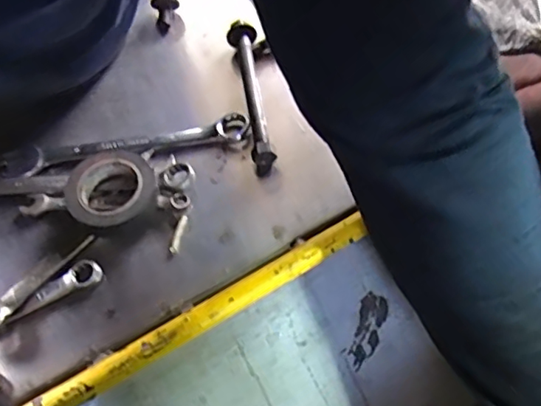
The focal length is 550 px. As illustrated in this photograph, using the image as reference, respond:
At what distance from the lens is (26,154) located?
41.0cm

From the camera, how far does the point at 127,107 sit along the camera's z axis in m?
0.44

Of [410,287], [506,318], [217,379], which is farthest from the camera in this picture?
[217,379]

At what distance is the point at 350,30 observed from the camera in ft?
0.81

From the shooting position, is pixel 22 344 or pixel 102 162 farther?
pixel 102 162

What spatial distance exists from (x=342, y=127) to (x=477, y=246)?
0.10m

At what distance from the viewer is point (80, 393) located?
1.028 feet

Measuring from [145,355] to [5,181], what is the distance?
0.545 feet

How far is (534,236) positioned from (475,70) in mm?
96

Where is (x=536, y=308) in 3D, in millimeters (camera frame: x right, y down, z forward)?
(147, 58, 306)

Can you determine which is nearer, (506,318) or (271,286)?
(506,318)

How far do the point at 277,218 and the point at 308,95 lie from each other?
11.0 cm

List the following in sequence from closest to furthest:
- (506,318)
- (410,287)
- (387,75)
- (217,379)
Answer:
(387,75) → (506,318) → (410,287) → (217,379)

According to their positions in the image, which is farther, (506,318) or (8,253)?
(8,253)

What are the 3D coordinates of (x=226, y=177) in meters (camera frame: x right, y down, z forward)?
(-0.032, -0.018, 0.401)

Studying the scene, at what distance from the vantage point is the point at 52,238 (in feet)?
1.22

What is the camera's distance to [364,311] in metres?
0.41

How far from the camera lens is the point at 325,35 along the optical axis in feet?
0.82

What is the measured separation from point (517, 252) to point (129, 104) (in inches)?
11.92

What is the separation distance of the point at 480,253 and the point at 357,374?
16.9 centimetres

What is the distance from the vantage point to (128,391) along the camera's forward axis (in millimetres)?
344

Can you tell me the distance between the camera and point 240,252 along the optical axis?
36.7 cm

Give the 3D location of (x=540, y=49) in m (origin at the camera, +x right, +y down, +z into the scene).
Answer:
(0.202, -0.115, 0.413)
